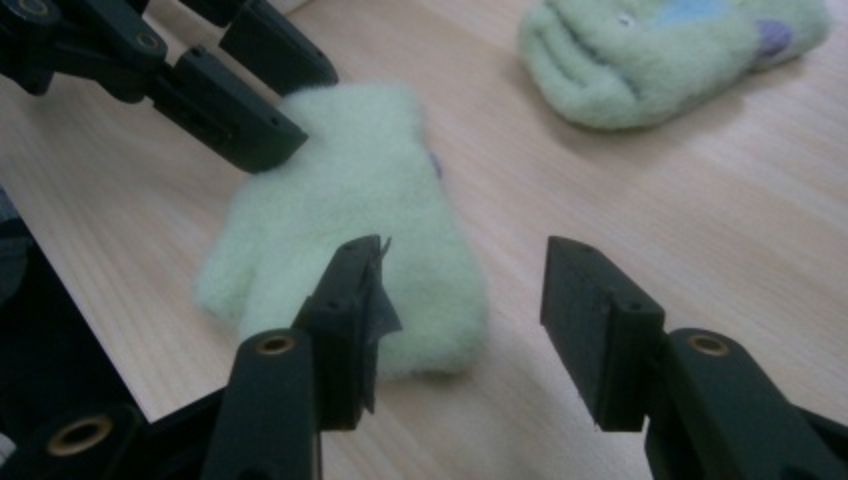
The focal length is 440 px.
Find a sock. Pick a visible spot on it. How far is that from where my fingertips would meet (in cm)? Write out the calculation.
Where the fingertips would meet: pixel (457, 265), depth: about 11.2 cm
Sock: pixel (629, 59), depth: about 14.9 cm
Forward = object depth - fingertip depth = 14.9 - 11.2 = 3.7 cm
Right of the fingertips: about 6.2 cm
Down from the fingertips: about -6.9 cm
Straight-line distance = sqrt(forward^2 + right^2 + down^2) = sqrt(3.7^2 + 6.2^2 + (-6.9)^2) = 10.0 cm
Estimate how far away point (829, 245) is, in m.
0.135
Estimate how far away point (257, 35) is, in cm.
15.7
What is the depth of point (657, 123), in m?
0.154
